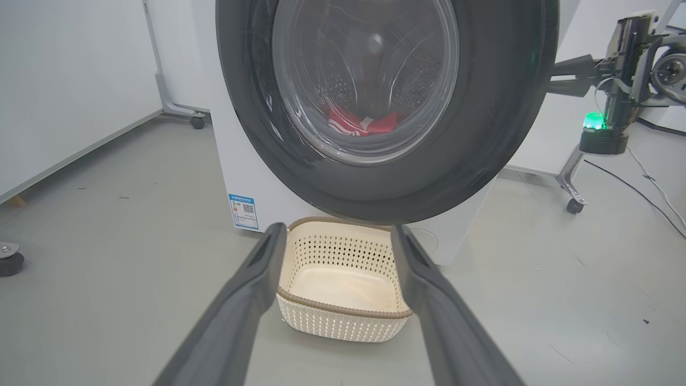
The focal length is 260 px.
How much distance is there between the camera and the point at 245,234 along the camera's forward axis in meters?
0.721

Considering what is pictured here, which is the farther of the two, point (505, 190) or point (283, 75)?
point (505, 190)

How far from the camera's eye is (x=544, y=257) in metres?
0.781

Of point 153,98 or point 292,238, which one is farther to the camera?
point 153,98

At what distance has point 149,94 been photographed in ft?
3.613

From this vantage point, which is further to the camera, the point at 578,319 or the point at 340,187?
the point at 578,319

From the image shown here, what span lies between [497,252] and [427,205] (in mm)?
538

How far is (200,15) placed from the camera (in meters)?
0.410

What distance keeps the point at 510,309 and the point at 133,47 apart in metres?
1.533

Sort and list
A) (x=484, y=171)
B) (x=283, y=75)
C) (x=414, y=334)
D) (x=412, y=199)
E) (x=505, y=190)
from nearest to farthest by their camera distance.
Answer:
(x=484, y=171)
(x=412, y=199)
(x=283, y=75)
(x=414, y=334)
(x=505, y=190)

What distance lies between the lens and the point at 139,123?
1078mm

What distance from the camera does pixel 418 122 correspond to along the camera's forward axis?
17.76 inches

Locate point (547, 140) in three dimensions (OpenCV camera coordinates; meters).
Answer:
(0.798, -0.260, 0.999)

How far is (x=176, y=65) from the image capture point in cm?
110.8

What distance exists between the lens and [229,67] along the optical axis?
42.7 centimetres

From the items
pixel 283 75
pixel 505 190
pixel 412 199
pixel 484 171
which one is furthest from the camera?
pixel 505 190

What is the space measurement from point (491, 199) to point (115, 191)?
130.6 cm

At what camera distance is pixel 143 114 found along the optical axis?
42.95 inches

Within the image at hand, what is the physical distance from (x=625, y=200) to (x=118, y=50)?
2.195 m

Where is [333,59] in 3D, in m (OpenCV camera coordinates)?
(-0.019, -0.270, 0.472)

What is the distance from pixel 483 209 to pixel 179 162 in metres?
1.142

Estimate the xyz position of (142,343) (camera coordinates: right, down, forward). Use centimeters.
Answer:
(-37.0, 25.2, 46.7)

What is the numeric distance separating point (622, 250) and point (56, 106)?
1866mm
